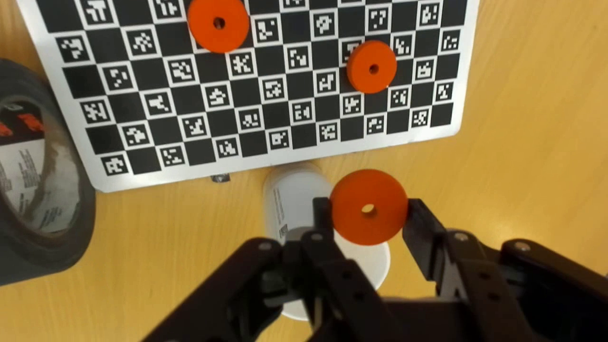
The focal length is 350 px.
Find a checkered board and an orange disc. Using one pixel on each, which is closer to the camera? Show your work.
Checkered board: pixel (182, 112), depth ≈ 24.4 cm
Orange disc: pixel (368, 197), depth ≈ 16.0 cm
Compare the depths: 16.0 < 24.4
Answer: orange disc
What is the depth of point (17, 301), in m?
0.309
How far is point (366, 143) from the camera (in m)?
0.290
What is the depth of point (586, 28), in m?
0.310
